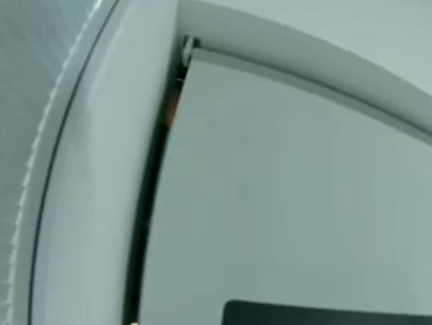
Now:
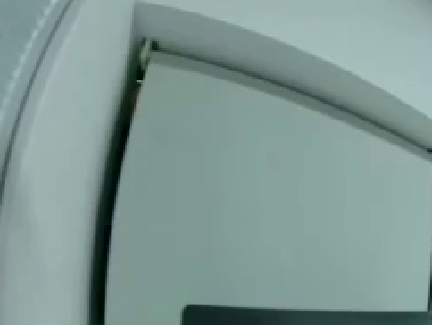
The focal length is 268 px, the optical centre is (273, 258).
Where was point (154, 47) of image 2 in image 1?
[196, 44]
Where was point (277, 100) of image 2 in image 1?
[317, 100]
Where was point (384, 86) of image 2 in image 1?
[423, 88]
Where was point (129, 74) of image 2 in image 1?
[171, 71]
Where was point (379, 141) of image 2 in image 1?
[416, 144]
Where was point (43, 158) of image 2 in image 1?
[91, 143]
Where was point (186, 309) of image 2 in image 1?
[228, 305]
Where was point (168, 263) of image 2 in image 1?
[206, 259]
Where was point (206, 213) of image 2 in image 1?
[245, 210]
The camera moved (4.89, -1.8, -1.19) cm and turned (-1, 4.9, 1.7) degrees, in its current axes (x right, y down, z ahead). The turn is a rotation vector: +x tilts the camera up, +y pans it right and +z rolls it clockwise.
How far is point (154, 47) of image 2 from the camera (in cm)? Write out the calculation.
Same point in image 1: (196, 44)
Lens distortion: too large to triangulate
Estimated depth ≈ 72.7 cm
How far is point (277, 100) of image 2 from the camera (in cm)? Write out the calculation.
Same point in image 1: (317, 100)
Lens distortion: too large to triangulate
Estimated depth ≈ 88.8 cm
